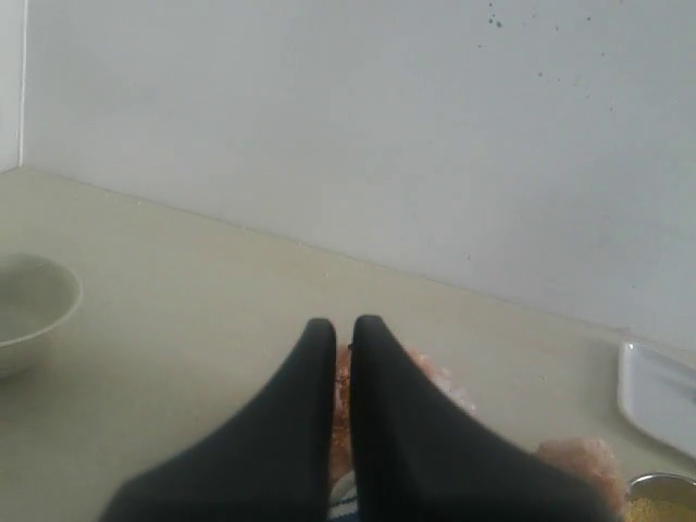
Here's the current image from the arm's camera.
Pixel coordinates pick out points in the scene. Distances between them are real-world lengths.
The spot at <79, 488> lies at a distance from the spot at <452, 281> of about 510 mm.
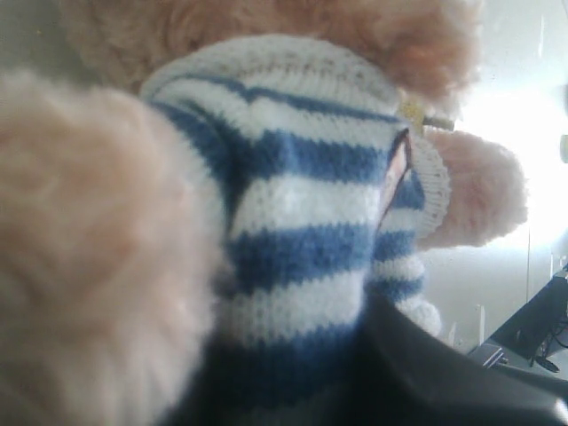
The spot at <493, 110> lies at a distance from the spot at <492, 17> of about 133 mm.
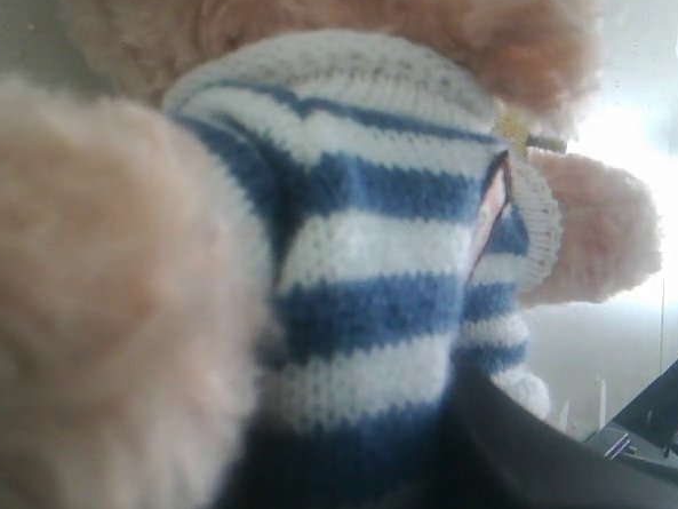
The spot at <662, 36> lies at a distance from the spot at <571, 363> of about 557 mm.
